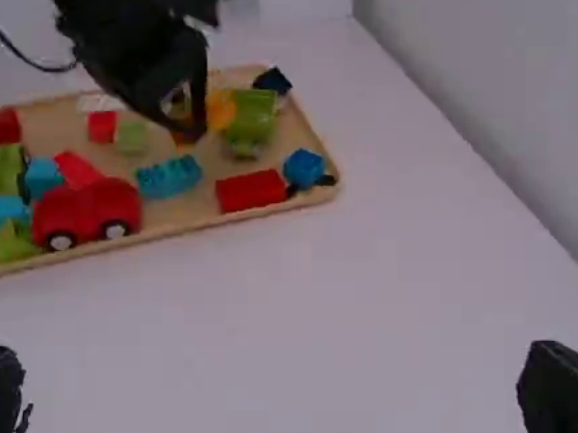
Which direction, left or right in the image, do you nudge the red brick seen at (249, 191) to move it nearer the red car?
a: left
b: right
a
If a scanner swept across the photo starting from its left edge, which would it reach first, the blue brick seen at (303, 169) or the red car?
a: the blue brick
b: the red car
b
